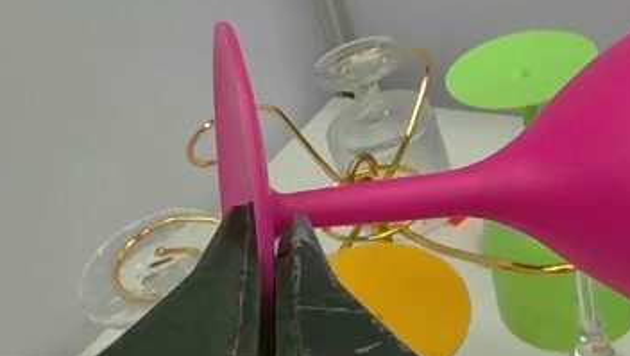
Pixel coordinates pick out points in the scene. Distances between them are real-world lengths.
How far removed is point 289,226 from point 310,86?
973mm

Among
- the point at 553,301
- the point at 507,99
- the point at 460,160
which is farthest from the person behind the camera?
the point at 460,160

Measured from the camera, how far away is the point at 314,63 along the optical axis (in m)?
1.10

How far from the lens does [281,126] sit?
106.2 centimetres

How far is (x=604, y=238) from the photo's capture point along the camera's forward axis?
0.15m

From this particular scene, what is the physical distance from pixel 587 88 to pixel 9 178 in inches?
27.29

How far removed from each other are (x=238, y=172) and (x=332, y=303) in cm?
5.4

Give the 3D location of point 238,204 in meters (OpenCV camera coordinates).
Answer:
(-0.014, 0.005, 0.142)

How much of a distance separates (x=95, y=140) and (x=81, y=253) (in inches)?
4.87

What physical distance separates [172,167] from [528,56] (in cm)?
58.8

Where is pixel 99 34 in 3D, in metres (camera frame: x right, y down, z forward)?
(-0.231, -0.153, 0.806)

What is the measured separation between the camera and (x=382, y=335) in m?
0.09

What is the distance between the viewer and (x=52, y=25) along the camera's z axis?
0.76 m

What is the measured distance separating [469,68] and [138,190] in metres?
0.56

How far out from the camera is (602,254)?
152 millimetres

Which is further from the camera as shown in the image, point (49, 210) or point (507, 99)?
point (49, 210)

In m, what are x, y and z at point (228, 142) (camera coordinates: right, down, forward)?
(-0.018, -0.007, 0.154)

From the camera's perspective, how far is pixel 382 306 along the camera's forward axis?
0.965 feet

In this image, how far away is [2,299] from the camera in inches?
30.05

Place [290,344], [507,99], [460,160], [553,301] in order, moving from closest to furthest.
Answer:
1. [290,344]
2. [507,99]
3. [553,301]
4. [460,160]

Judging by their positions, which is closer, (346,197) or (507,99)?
(346,197)

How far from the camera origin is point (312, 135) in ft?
3.50

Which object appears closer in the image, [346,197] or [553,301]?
[346,197]
